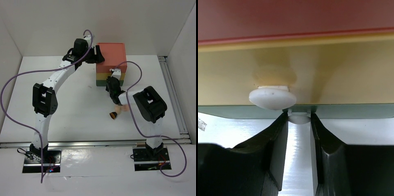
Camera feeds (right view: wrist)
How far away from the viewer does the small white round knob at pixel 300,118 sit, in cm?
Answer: about 14 centimeters
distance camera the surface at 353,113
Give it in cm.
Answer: about 14 centimeters
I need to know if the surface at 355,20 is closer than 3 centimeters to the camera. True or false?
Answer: false
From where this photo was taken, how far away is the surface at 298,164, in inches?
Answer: about 7 inches
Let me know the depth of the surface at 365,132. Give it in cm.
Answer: about 17 centimeters
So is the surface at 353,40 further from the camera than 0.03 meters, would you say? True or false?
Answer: true
